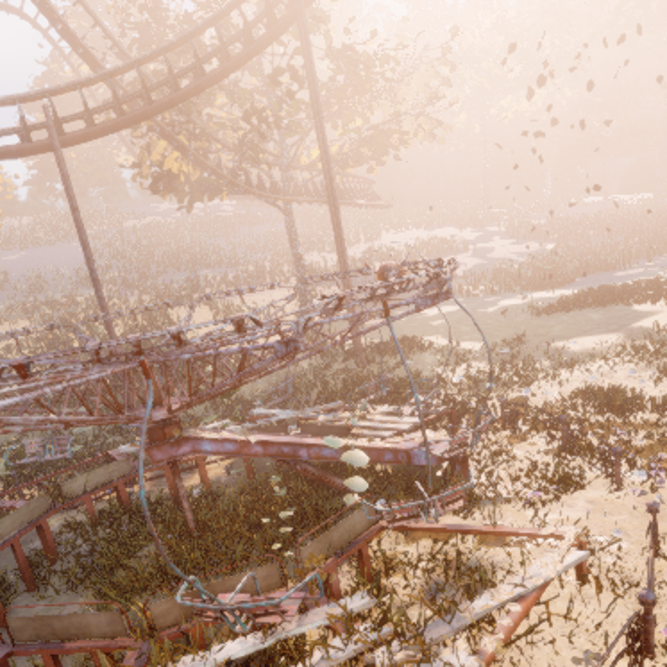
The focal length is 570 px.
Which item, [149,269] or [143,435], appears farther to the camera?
[149,269]

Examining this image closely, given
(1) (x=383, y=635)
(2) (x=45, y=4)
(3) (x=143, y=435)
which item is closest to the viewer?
(3) (x=143, y=435)

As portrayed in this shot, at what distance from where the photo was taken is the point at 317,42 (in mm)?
86159

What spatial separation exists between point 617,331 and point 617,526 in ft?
42.7

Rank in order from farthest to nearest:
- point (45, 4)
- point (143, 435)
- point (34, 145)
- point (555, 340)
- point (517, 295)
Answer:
point (517, 295) > point (45, 4) > point (555, 340) > point (34, 145) > point (143, 435)

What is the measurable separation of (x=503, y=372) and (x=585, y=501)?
29.5 ft

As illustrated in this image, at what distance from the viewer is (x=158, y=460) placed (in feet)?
29.7

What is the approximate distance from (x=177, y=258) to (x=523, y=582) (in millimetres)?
46404

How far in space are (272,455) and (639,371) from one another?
10.5m

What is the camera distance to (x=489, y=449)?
11.7m

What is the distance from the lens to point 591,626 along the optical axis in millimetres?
5770

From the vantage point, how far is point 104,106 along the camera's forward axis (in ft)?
62.5

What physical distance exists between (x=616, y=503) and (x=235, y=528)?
6184mm

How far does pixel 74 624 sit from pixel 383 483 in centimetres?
580

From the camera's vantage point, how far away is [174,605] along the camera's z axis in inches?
241

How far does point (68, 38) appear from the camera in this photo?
2408cm

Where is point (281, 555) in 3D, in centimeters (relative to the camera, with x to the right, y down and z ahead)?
(-82, 353, 866)

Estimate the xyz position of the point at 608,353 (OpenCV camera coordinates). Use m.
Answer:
(8.09, 0.64, 16.51)

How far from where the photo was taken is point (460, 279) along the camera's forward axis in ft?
114

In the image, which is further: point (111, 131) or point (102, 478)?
point (111, 131)

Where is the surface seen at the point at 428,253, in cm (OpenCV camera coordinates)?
(740, -588, 4540)

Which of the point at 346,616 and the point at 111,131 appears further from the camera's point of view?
the point at 111,131

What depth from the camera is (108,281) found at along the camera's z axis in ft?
146
